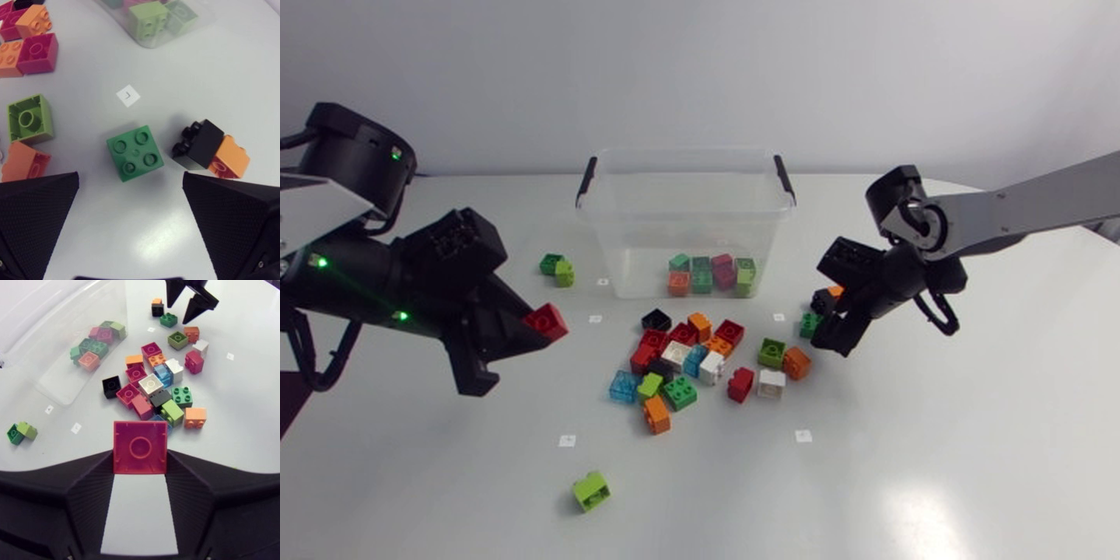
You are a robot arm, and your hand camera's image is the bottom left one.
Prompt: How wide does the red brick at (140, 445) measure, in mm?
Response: 32 mm.

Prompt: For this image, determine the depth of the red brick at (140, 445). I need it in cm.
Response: 10.4 cm.

